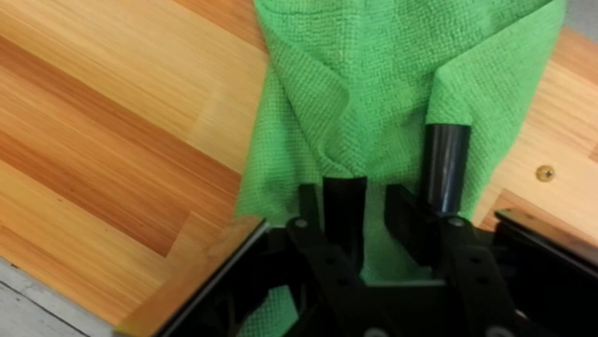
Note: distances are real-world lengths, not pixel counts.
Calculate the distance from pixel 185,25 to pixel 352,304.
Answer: Approximately 16.0 cm.
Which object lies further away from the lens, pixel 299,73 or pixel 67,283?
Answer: Pixel 67,283.
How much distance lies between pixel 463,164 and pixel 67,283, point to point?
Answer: Approximately 21.7 cm.
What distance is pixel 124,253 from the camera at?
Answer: Approximately 19.0 cm.
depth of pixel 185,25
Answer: Approximately 17.6 cm.
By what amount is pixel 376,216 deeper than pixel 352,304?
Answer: Approximately 9.4 cm.
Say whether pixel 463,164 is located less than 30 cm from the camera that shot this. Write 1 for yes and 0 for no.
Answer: 1
